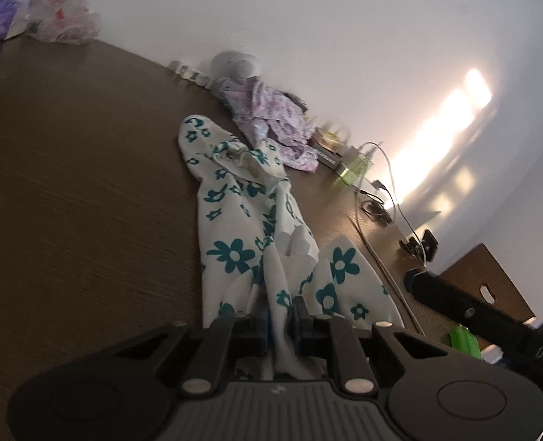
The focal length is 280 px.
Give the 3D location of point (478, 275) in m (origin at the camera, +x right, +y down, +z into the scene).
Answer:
(0.764, 0.191, 0.807)

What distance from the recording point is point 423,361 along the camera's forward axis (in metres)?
0.060

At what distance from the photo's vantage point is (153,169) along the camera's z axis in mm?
236

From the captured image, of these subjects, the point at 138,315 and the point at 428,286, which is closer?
the point at 138,315

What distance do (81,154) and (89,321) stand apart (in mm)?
149

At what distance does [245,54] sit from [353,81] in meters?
0.307

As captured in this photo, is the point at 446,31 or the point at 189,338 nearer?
the point at 189,338

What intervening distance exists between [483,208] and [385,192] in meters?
0.675

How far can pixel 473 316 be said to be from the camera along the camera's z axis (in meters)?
0.143

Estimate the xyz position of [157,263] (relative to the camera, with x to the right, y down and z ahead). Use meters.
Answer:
(-0.071, 0.026, 0.161)

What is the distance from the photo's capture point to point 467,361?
0.056 meters

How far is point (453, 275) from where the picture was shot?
2.882 feet

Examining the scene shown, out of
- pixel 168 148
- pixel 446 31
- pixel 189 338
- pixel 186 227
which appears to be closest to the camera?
pixel 189 338

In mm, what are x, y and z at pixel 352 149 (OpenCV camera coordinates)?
(225, -202, 739)

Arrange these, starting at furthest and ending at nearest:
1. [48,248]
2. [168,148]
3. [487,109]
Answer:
[487,109] > [168,148] > [48,248]

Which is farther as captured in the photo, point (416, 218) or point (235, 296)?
point (416, 218)

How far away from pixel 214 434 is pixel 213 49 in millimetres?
746

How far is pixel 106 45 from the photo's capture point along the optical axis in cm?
48.5

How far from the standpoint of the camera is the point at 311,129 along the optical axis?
711mm

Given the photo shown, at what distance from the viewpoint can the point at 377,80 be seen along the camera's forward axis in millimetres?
689

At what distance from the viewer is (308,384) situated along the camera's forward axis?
5.8 centimetres

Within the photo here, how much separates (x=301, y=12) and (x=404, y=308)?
27.48 inches

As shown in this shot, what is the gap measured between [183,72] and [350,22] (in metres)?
0.450
